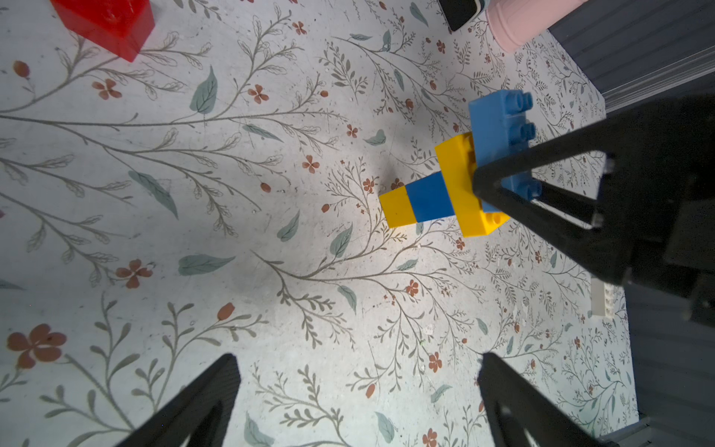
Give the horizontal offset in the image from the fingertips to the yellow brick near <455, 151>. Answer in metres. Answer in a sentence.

For the fingers to line up with the yellow brick near <455, 151>, the hand should shift 0.057 metres to the right.

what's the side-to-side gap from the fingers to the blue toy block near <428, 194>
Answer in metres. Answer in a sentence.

Seen from the wrist camera, the blue toy block near <428, 194> is offset from the fingertips by 0.053 metres to the right.

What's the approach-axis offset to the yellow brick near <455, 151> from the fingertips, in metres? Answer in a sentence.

In the pointing direction, the distance still to close between the jaws and the yellow brick near <455, 151> is 0.085 metres.

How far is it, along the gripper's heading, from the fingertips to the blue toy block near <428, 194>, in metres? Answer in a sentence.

The along-axis distance from the fingertips to the blue toy block near <428, 194> works out to 0.111 metres.

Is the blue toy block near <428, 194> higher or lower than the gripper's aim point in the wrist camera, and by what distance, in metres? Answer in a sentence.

To line the gripper up with the blue toy block near <428, 194> in its own frame, it must move 0.023 metres up.

